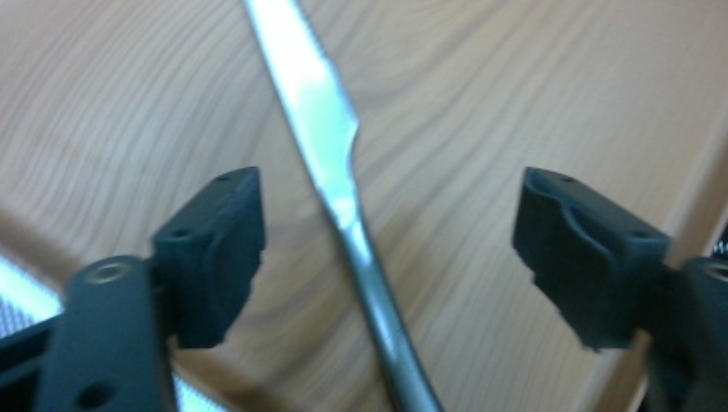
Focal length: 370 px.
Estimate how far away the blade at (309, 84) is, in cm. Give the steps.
True size: about 2.2 cm
Opposite edges: (280, 96), (336, 74)
Apparent size = sqrt((336 - 280)^2 + (96 - 74)^2) = 60 px
Depth = focal length * true size / apparent size = 370 * 2.2 / 60 = 13.6 cm
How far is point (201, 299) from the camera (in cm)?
7.4
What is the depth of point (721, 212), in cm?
14.4
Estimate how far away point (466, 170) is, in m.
0.14
